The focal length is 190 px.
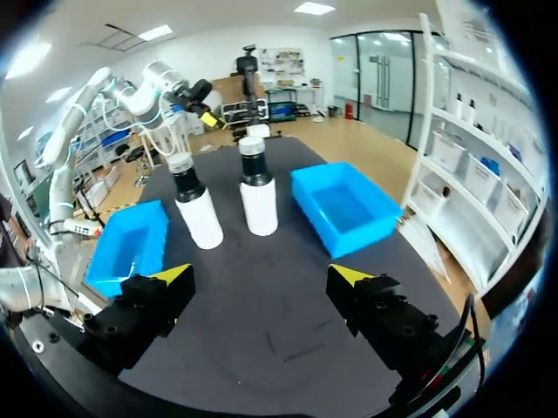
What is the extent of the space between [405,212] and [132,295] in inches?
71.62

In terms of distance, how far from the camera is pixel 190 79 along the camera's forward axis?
3.147 metres

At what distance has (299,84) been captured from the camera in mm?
3906

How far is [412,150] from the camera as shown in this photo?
2.475 meters

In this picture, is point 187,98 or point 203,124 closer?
point 187,98

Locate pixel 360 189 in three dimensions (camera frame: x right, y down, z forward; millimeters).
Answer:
(231, -36, 425)

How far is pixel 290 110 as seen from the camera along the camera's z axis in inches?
152.14

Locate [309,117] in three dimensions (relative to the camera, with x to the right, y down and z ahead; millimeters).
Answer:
(961, -2076, 3997)

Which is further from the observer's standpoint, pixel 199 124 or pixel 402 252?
pixel 199 124

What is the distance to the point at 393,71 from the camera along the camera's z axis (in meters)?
2.189

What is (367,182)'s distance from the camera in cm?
39.4

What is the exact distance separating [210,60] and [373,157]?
3806 mm

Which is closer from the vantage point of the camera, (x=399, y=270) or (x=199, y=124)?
(x=399, y=270)

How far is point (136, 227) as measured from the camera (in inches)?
15.81

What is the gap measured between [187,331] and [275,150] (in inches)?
26.81

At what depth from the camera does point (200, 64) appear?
299.0 cm

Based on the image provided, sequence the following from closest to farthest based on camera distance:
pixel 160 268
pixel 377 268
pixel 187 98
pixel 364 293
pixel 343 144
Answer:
pixel 364 293, pixel 377 268, pixel 160 268, pixel 187 98, pixel 343 144

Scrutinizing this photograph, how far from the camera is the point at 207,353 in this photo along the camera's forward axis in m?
0.198

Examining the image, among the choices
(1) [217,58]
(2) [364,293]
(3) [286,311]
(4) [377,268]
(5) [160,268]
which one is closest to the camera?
(2) [364,293]

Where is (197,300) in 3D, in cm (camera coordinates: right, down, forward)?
(-12.4, 16.9, 27.2)

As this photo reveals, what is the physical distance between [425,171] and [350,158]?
1.229m

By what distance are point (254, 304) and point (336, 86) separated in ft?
17.379

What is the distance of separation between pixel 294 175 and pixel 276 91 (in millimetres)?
4112
